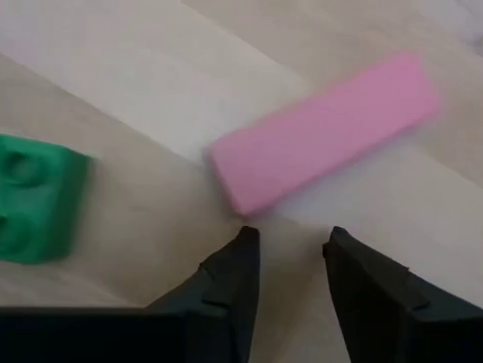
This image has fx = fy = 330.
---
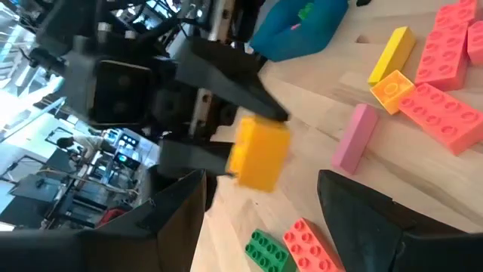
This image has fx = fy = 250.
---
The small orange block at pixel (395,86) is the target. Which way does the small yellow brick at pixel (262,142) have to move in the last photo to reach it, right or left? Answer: right
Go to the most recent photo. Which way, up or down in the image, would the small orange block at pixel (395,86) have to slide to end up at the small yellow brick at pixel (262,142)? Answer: down
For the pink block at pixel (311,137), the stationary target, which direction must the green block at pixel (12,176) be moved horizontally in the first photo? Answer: right
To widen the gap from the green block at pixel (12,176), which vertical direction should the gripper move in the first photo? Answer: down
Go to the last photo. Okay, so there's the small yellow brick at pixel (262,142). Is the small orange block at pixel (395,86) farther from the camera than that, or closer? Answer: farther
